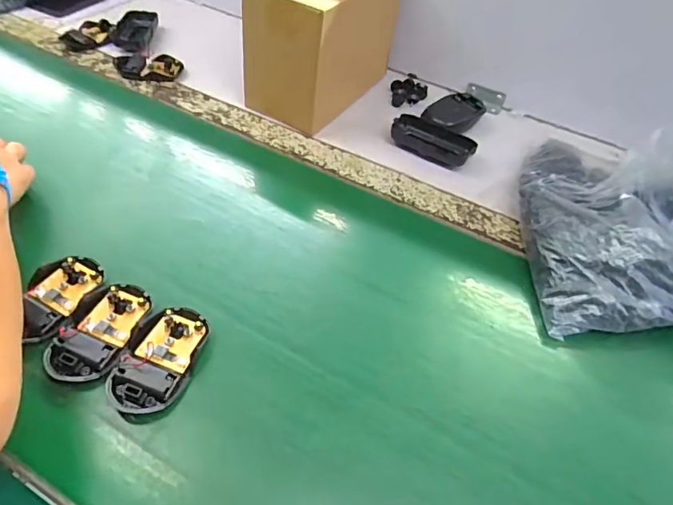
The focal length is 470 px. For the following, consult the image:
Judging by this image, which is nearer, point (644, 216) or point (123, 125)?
point (644, 216)

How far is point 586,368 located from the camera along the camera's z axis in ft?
1.444

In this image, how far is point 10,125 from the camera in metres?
0.562

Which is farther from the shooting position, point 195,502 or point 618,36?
point 618,36

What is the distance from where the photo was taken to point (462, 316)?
1.492 ft

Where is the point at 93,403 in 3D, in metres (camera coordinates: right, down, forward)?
(-0.189, 0.116, 0.367)

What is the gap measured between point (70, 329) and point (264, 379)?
0.558 feet

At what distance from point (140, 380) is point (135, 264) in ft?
0.422

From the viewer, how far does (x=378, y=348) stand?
43.0 centimetres

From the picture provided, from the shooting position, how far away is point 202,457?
1.170ft

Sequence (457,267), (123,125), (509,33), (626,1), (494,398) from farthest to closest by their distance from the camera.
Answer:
(509,33) > (626,1) > (123,125) > (457,267) > (494,398)

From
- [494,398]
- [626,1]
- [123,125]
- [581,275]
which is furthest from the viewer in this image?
[626,1]

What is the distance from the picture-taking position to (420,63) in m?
1.054

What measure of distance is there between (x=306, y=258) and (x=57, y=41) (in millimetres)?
578

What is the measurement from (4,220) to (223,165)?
24.3cm

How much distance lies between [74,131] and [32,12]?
373mm

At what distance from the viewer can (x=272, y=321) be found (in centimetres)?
43.3

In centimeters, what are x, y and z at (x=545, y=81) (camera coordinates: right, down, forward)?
(36.4, -29.9, 81.1)

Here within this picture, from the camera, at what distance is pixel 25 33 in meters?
0.730

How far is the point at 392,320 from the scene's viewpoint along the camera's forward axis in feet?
1.487

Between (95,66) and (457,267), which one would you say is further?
(95,66)

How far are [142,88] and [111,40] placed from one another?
13.7 centimetres

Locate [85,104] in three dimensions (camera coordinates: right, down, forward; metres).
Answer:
(-0.337, -0.199, 0.613)
